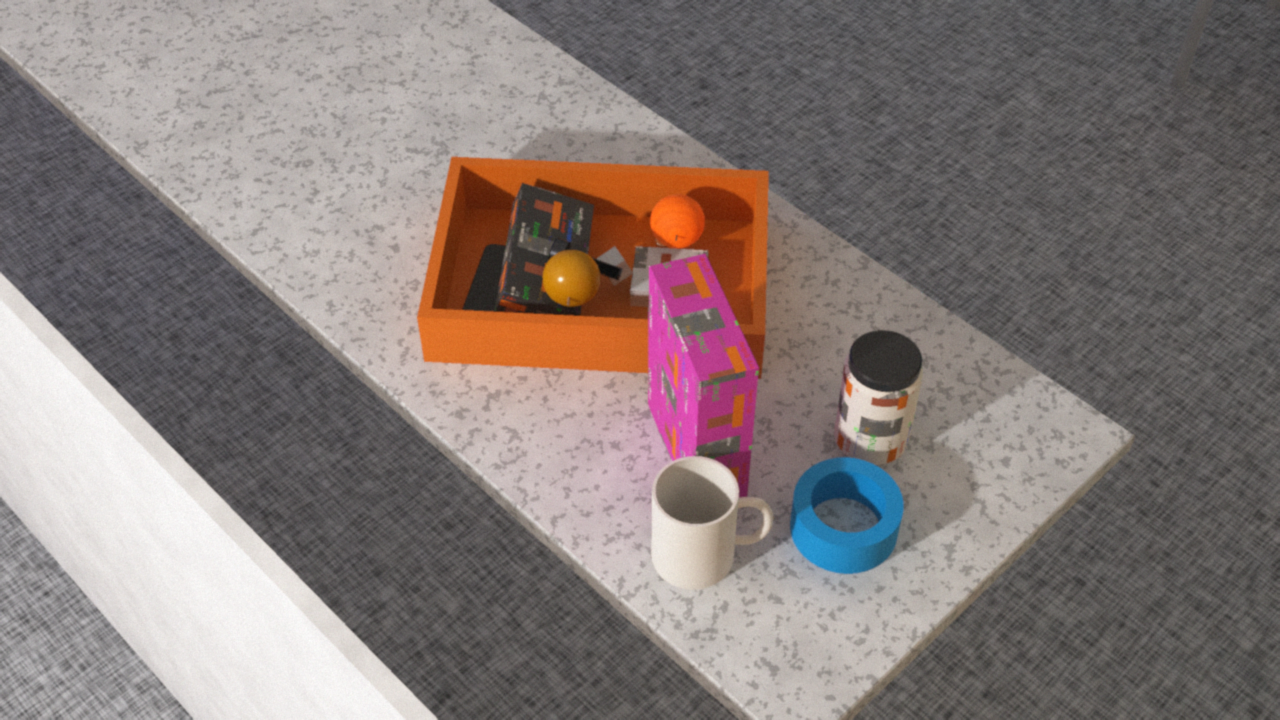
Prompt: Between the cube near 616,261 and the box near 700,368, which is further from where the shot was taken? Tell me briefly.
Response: My answer is the cube.

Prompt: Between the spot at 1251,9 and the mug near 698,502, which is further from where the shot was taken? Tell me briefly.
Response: My answer is the spot at 1251,9.

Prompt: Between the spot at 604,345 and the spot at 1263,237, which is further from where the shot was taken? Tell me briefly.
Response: My answer is the spot at 1263,237.

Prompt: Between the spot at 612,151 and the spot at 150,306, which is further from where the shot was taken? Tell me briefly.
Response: My answer is the spot at 150,306.

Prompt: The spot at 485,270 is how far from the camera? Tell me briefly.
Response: Its depth is about 6.1 feet.

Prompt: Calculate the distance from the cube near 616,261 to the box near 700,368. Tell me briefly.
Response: Best guess: 1.2 feet.

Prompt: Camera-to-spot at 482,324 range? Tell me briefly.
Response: Estimated at 5.6 feet.

